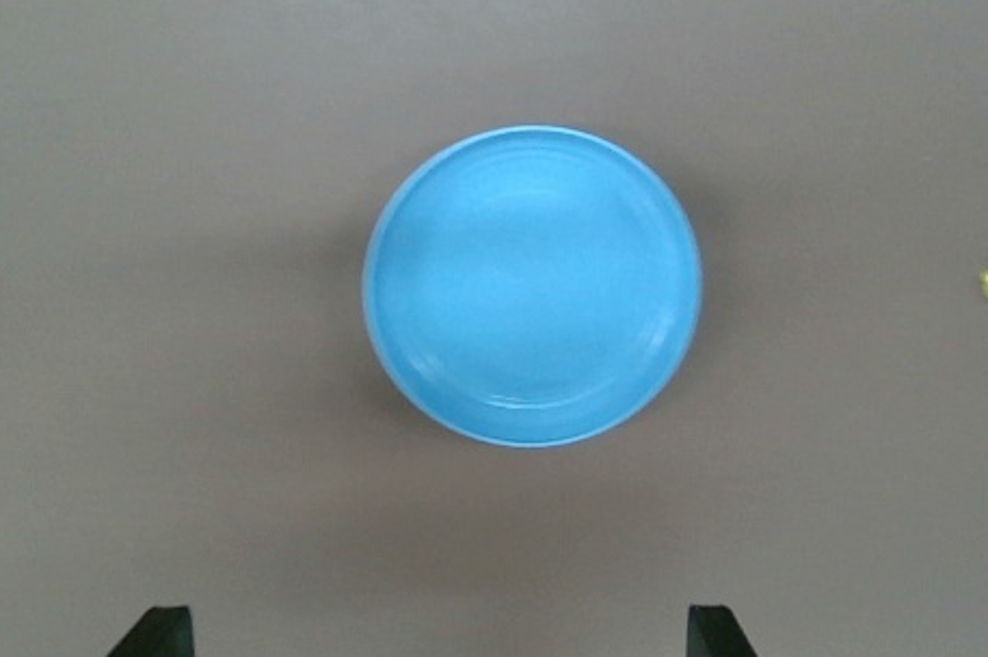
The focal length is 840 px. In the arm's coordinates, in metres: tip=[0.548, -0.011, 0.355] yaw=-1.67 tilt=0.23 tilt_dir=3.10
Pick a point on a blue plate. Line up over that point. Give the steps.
Blue plate: pixel (532, 288)
Going straight down, the gripper lands at: (469, 225)
Error right in the image ≈ 0.038 m
Error up in the image ≈ -0.039 m
Image right, in the arm's axes = (cos(yaw), sin(yaw)) = (cos(-1.67), sin(-1.67)) = (-0.099, -0.995)
Image up, in the arm's axes = (-sin(yaw), cos(yaw)) = (0.995, -0.099)
Move = error right × image right + error up × image up = 0.038 × (-0.099, -0.995) + (-0.039) × (0.995, -0.099) = (-0.043, -0.034) m
Goal = tip + move = (0.548, -0.011) + (-0.043, -0.034) = (0.505, -0.045) m
Length of the move = √((-0.043)² + (-0.034)²) = 0.055 m
Lined up before the move (within 0.02 m)? 0.055 ≥ 0.02, so no
